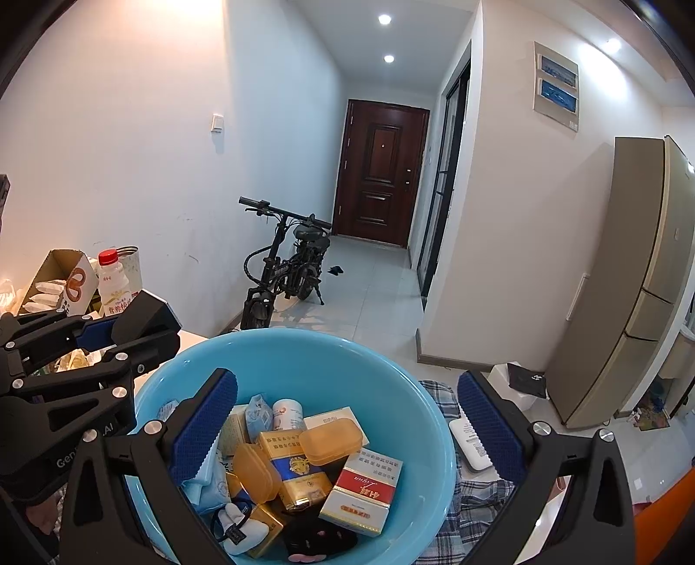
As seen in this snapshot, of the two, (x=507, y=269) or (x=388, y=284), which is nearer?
(x=507, y=269)

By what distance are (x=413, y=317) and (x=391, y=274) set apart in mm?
906

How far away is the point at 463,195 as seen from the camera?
1.218 m

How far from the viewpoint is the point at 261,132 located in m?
1.429

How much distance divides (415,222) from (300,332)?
3.484 meters

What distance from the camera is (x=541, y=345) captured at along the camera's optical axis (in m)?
1.403

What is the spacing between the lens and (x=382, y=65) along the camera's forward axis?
7.453ft

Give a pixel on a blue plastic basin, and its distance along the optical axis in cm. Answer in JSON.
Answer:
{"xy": [313, 365], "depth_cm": 32.7}

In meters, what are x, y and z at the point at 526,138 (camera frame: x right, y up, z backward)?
(0.924, 0.796, -0.971)

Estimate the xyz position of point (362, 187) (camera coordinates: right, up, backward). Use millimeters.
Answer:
(231, 1551, -3689)

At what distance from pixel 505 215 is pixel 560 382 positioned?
1.115 m

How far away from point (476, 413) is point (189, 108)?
1.312 metres

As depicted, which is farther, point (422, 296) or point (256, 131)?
point (422, 296)

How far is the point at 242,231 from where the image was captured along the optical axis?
61.84 inches

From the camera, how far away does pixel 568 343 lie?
4.092ft

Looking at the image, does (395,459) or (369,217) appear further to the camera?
(369,217)

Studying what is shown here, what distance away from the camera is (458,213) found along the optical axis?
128.6cm

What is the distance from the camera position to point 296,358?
327 millimetres

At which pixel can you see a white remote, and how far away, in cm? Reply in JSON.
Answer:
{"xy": [471, 443], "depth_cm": 30.9}
